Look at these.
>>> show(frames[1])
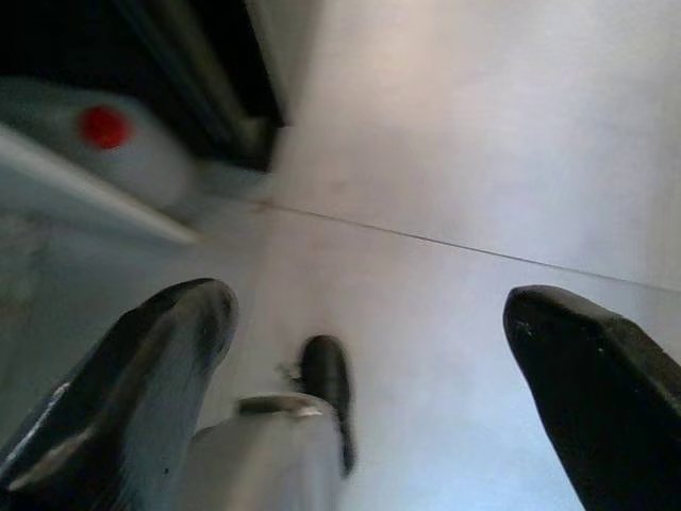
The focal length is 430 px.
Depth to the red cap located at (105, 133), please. 44.1 cm.
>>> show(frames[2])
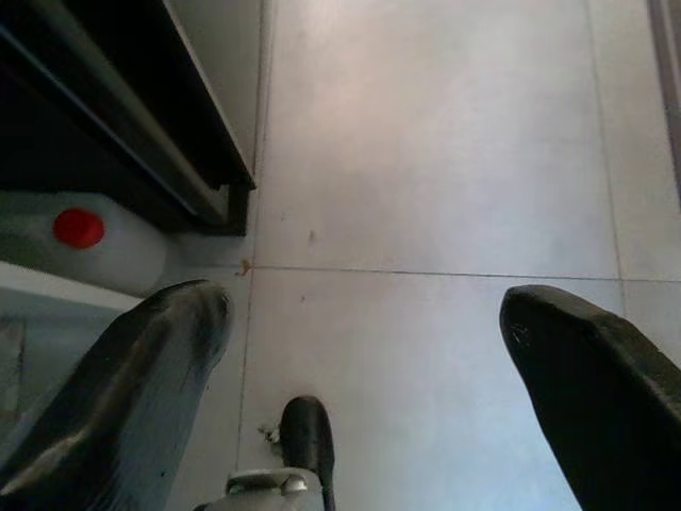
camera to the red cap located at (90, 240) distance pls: 45.8 cm.
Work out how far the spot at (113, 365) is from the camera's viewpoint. 6.2 cm.
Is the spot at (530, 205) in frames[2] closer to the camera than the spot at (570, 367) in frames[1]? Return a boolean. False
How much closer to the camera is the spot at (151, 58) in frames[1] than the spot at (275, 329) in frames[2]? 29.5 cm.
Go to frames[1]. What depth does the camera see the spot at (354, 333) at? 65.4 cm.
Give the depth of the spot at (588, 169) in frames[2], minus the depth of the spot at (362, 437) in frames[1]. 10.3 cm.
